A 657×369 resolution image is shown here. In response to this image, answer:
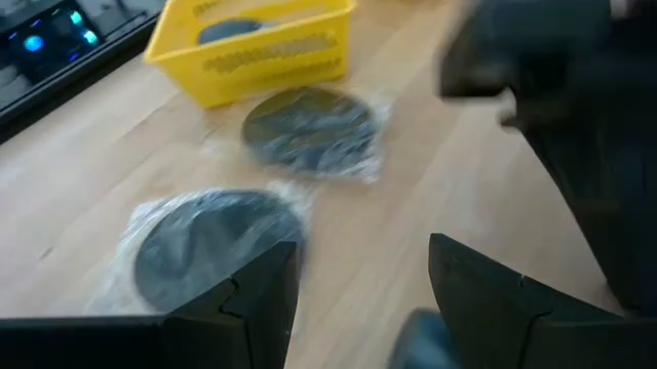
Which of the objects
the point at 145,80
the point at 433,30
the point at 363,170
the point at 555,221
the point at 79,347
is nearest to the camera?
the point at 79,347

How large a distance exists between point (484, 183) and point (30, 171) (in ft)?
1.152

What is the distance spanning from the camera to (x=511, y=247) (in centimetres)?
16.5

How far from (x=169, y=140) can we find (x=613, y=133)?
0.274 m

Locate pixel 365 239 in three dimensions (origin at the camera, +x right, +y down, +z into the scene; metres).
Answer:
(0.019, 0.028, 0.182)

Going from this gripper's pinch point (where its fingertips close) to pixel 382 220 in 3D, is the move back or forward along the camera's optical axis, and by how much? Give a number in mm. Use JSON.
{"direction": "forward", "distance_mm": 78}

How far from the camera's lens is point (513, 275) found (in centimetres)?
7.5

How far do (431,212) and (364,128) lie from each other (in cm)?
7.7

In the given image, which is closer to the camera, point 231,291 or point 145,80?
point 231,291

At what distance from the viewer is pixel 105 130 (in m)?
0.295

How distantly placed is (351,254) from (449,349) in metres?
0.065

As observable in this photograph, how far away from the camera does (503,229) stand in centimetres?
17.1

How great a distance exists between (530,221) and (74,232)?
284 millimetres

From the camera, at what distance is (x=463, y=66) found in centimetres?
9.5

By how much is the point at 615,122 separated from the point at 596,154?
0.010 meters

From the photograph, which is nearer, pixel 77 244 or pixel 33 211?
pixel 77 244

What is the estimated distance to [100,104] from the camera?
324mm

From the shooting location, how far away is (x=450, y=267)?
0.292 feet

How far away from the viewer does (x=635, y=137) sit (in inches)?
3.69

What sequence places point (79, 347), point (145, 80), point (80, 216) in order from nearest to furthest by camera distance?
1. point (79, 347)
2. point (80, 216)
3. point (145, 80)

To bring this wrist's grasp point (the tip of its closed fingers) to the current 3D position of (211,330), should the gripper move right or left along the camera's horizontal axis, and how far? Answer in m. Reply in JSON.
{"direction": "left", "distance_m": 0.027}

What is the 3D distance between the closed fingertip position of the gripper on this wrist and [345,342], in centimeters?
6.7

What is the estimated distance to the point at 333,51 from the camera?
249mm

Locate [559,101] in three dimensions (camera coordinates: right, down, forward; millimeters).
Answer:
(68, -26, 98)

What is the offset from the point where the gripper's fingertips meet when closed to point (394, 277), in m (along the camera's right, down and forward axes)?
(0.022, 0.025, 0.057)

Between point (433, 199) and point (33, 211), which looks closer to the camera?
point (433, 199)

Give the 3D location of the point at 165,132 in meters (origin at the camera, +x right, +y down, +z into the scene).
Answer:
(-0.137, -0.047, 0.275)
